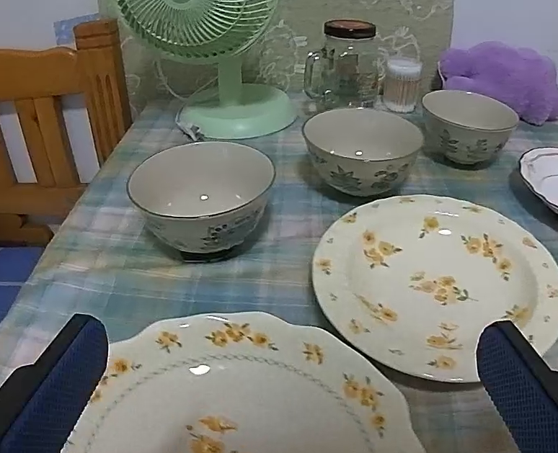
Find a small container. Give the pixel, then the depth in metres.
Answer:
[403, 84], 0.621 metres

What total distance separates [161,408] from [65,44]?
66.7 cm

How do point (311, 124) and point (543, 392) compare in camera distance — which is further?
point (311, 124)

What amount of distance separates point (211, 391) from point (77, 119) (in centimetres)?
65.3

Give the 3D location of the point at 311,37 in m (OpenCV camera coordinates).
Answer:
(0.051, -0.302, 0.665)

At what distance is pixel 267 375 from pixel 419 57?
0.598 metres

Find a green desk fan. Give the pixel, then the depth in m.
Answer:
(208,27), 0.461 m

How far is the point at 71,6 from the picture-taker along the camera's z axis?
0.628 m

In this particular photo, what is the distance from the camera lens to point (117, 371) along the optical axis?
261 millimetres

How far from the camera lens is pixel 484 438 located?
9.52 inches

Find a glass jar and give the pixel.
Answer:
(349, 63)

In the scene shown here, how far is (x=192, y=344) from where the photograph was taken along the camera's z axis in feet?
0.932

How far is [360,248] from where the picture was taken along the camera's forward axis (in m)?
0.364

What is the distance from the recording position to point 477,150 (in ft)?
1.542

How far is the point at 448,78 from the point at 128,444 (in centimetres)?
65.0

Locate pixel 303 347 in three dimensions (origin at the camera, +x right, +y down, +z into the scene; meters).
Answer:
(0.016, 0.078, 0.278)

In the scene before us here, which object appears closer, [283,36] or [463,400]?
[463,400]

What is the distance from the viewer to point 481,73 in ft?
2.018

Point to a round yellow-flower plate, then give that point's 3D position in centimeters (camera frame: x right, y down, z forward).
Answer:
(439, 286), at (13.2, 5.1, 34.9)

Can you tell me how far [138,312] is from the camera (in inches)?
13.30

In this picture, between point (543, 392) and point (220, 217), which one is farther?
point (220, 217)

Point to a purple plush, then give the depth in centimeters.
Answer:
(500, 81), 60.0 centimeters
